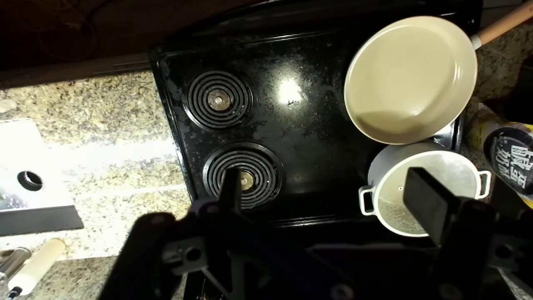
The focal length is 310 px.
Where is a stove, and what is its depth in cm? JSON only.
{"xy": [300, 124], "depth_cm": 78.2}
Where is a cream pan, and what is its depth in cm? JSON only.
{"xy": [410, 78], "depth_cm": 73.3}
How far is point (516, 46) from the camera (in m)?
0.763
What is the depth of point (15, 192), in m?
1.077
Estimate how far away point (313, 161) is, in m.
0.825
